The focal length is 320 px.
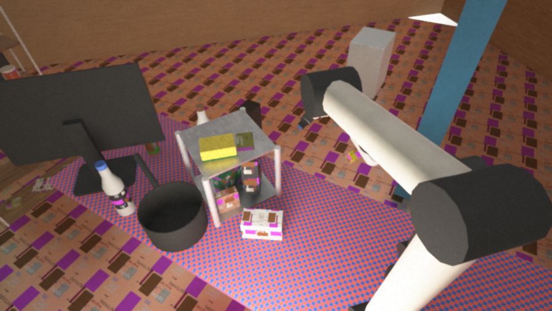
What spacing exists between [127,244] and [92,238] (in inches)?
9.97

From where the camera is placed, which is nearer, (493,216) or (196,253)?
(493,216)

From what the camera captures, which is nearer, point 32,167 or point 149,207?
point 149,207

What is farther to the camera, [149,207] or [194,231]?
[149,207]

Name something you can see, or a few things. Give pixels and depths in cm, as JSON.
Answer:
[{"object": "card", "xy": [244, 141], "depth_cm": 100.4}, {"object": "monitor", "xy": [79, 120], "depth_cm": 102.9}, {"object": "box", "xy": [251, 176], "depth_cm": 107.0}]

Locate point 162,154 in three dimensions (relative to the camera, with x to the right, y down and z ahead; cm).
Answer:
(-47.1, -0.4, 131.0)

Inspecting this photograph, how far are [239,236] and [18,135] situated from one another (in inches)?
31.03

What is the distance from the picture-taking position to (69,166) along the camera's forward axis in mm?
1275

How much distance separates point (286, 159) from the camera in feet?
8.442

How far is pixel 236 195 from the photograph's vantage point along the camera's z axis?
1060mm

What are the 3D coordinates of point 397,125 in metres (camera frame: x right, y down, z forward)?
(0.167, -0.041, 0.435)

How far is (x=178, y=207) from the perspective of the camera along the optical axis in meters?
1.113

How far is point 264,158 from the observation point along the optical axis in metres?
1.278

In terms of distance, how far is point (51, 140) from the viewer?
1069 millimetres

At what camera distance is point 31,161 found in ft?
3.626

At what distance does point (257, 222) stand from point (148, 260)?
1317mm

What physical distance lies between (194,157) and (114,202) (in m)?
0.329

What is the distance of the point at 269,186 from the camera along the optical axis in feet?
3.824
